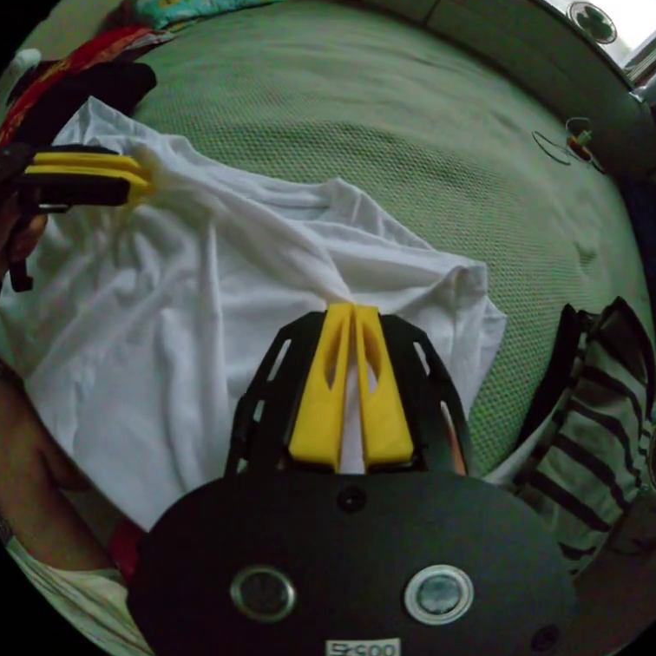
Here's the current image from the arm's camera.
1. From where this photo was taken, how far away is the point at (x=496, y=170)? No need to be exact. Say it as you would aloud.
eleven inches
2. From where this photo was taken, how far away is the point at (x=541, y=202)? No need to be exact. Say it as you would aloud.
twelve inches
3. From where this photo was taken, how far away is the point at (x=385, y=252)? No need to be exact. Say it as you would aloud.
eight inches
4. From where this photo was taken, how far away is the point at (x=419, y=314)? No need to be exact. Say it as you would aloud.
eight inches
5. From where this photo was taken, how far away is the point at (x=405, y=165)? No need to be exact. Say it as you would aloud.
ten inches
